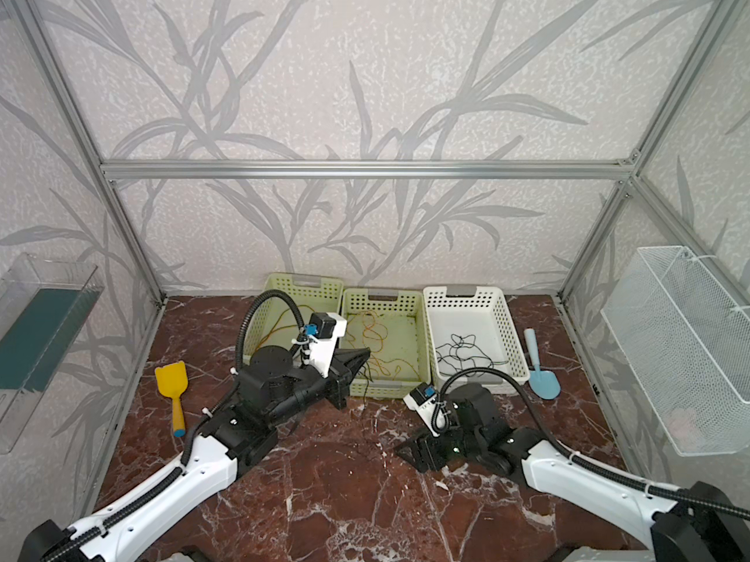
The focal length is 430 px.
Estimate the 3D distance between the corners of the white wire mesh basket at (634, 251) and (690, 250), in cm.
9.5
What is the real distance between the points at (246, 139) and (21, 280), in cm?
51.6
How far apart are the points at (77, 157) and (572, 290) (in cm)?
129.6
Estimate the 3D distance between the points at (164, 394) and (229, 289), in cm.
39.0
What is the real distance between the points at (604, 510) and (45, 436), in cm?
94.2
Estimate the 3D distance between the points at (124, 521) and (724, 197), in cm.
106.4
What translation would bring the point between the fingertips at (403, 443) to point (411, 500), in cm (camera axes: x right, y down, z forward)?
1.9, 12.0, 1.8
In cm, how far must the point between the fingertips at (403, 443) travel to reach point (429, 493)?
12.6
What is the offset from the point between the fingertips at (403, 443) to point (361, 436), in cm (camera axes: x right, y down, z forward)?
-8.0, 1.3, 10.5
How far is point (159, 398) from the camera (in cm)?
101.5
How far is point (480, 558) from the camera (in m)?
0.799
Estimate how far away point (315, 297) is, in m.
1.207
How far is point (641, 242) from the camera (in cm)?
98.3
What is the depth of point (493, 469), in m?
0.646
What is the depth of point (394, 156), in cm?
96.8
